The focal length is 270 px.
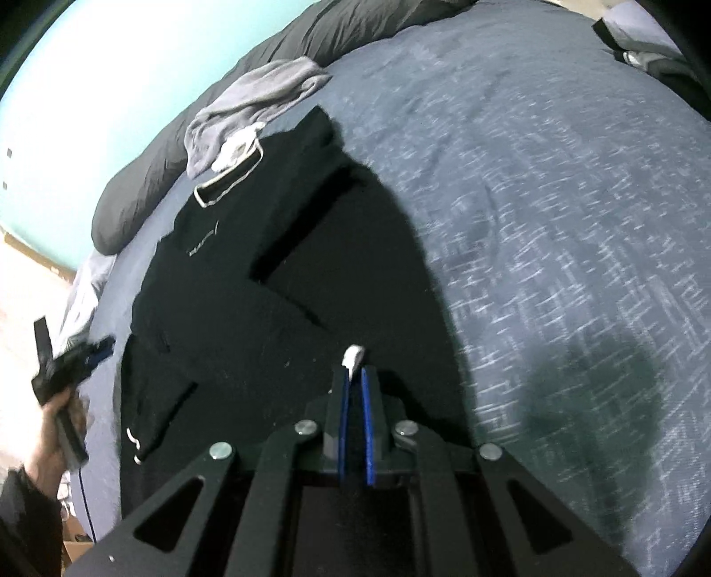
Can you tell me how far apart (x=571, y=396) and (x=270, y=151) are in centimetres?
41.7

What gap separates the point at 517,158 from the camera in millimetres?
148

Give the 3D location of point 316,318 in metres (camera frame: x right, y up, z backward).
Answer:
(-0.023, -0.008, -0.165)

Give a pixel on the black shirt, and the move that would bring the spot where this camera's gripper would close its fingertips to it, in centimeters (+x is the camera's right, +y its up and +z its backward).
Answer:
[266,310], offset (-5.7, 3.3, -4.0)

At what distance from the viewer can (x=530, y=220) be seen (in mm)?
129

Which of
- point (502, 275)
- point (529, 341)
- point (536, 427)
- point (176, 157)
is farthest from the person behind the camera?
point (176, 157)

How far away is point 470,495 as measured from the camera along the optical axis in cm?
5.7

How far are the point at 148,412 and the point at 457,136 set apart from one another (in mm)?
422

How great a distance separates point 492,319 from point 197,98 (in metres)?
1.109

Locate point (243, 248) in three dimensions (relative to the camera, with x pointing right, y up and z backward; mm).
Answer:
(-96, 49, -220)

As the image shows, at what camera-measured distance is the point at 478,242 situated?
0.146m

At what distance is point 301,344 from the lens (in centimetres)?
14.9

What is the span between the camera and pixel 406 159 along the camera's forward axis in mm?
203

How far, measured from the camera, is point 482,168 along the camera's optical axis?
0.527ft

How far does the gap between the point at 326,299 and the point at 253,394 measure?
7.5cm

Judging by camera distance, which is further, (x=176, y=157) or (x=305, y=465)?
(x=176, y=157)

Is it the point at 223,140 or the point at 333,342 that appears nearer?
the point at 333,342

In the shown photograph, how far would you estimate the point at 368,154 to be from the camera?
22.9 cm
